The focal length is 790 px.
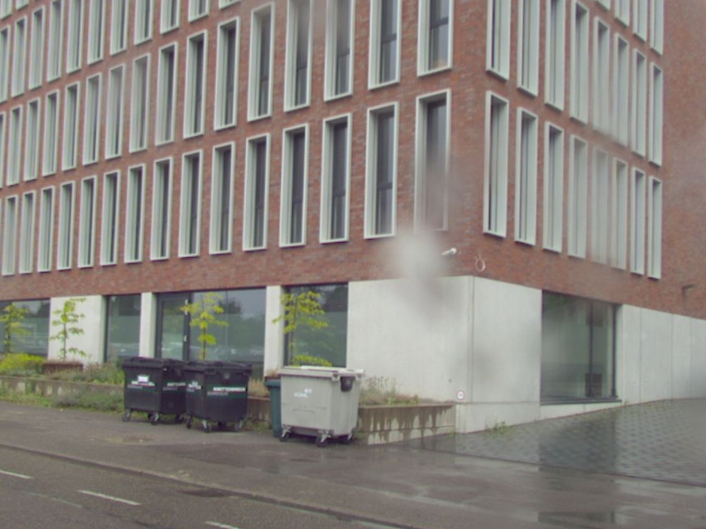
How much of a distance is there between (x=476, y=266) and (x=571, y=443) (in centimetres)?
402

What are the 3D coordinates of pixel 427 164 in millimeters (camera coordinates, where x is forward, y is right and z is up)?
(17570, 1582, 2105)

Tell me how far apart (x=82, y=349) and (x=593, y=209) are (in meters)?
16.2

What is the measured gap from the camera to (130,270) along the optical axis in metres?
24.0

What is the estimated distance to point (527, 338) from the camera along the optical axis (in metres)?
17.9

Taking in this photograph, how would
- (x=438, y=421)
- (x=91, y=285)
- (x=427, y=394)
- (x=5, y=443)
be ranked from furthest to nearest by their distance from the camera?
(x=91, y=285), (x=427, y=394), (x=438, y=421), (x=5, y=443)

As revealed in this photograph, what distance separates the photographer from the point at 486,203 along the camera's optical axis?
16.9 m

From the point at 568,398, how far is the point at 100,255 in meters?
14.9

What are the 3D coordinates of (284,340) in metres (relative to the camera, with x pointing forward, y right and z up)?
(19.61, -1.73, -1.85)

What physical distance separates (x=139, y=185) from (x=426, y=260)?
11.4 metres

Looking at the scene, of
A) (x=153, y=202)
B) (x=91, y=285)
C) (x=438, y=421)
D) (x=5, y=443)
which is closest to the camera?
(x=5, y=443)

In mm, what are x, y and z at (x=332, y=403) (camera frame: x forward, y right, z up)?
(13067, -362, -2261)

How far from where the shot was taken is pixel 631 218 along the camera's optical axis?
75.9 ft

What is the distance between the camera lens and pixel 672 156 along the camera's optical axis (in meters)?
25.9

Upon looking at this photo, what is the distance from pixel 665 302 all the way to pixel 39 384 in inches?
747

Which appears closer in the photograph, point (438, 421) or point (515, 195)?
point (438, 421)

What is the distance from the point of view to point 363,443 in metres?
13.8

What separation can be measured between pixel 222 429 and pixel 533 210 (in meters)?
8.76

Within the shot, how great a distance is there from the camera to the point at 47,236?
27.7 m

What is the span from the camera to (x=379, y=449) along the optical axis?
1394 centimetres

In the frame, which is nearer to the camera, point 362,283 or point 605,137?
point 362,283

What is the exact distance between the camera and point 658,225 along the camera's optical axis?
24933 mm

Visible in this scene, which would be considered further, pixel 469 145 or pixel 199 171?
pixel 199 171
